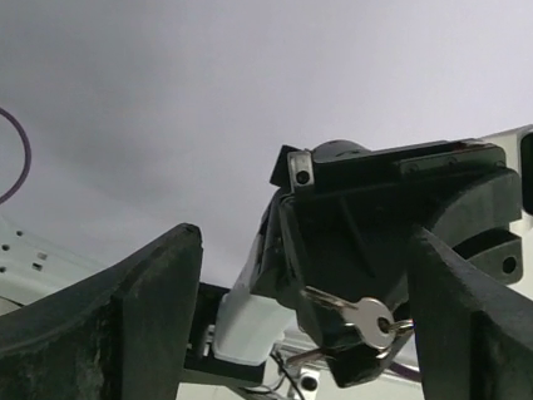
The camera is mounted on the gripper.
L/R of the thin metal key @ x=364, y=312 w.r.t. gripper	Right
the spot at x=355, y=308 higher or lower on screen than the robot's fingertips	Lower
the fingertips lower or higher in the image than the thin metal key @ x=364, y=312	Higher
